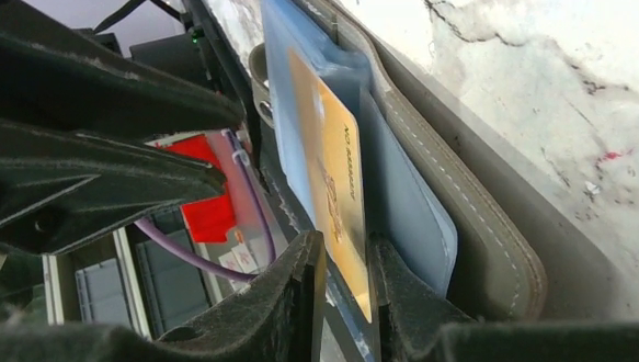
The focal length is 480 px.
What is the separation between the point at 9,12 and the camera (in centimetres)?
15.1

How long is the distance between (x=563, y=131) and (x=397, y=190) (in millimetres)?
55

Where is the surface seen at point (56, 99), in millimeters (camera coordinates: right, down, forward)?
(-91, -29, 174)

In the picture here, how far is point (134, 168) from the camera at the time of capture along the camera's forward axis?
0.478ft

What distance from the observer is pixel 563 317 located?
3.62 inches

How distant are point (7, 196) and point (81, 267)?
2.358 meters

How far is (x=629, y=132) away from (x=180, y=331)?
0.073m

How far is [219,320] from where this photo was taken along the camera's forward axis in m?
0.081

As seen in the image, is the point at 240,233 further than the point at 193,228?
Yes

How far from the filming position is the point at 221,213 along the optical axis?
84.4 cm

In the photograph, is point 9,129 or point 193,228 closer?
point 9,129

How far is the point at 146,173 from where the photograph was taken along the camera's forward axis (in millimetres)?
147

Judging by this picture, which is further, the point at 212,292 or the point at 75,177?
the point at 212,292

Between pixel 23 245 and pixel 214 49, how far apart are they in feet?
0.770

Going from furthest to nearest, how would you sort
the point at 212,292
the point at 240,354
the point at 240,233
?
the point at 212,292
the point at 240,233
the point at 240,354

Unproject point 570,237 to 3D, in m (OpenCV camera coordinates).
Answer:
(0.046, 0.010, 0.083)

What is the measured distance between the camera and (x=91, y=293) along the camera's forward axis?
215.9cm

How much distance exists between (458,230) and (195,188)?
0.278 feet

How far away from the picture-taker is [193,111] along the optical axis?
0.165 m

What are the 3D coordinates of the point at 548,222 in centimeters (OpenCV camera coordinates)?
(4.4, 0.8, 8.7)

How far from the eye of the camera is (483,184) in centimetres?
10.3

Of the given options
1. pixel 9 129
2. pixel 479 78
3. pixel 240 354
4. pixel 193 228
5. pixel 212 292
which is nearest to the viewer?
pixel 240 354
